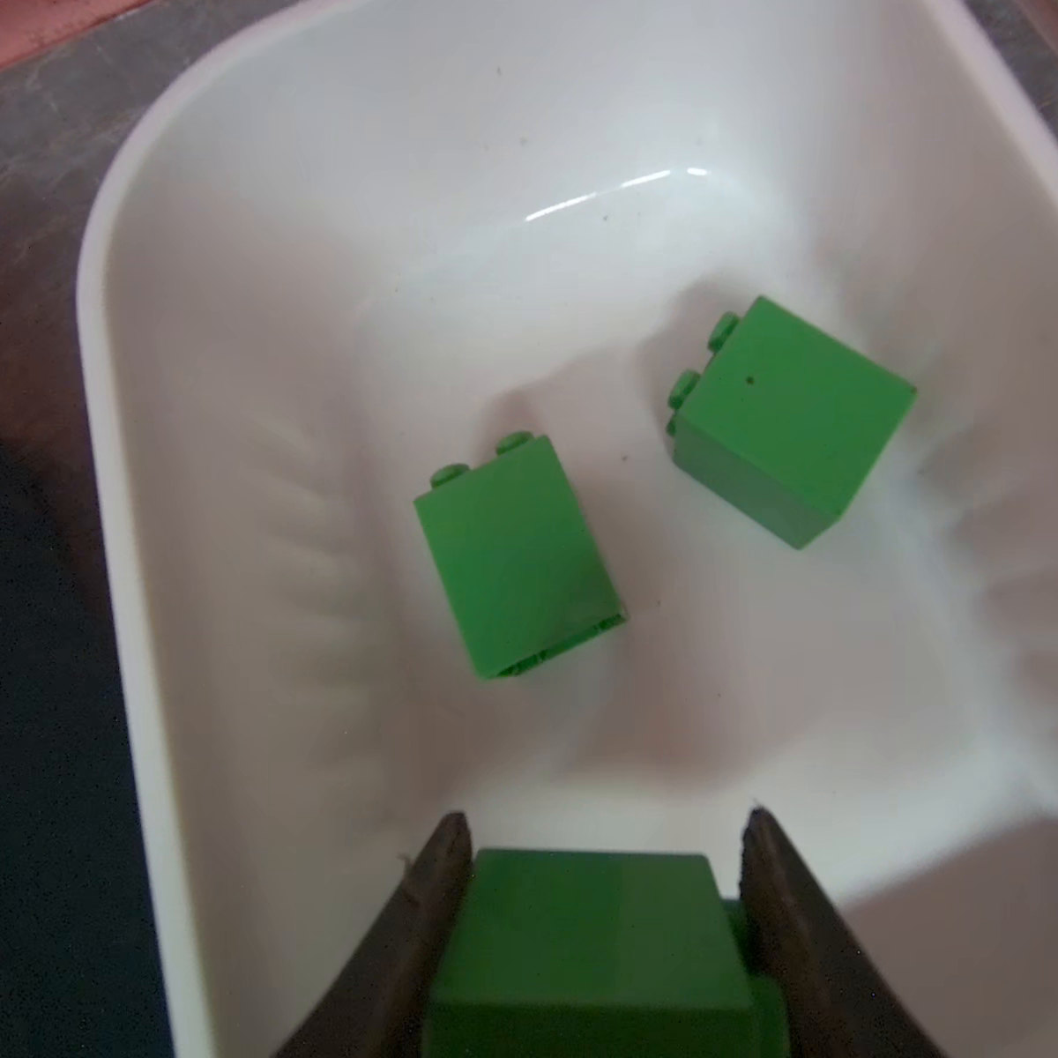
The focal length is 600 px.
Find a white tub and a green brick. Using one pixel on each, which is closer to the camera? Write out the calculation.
White tub: at (237, 274), depth ≈ 13.2 cm
Green brick: at (594, 944), depth ≈ 7.1 cm
Comparison: 7.1 < 13.2
Closer to the camera: green brick
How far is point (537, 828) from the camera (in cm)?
13.9
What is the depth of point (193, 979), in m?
0.08
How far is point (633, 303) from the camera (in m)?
0.17
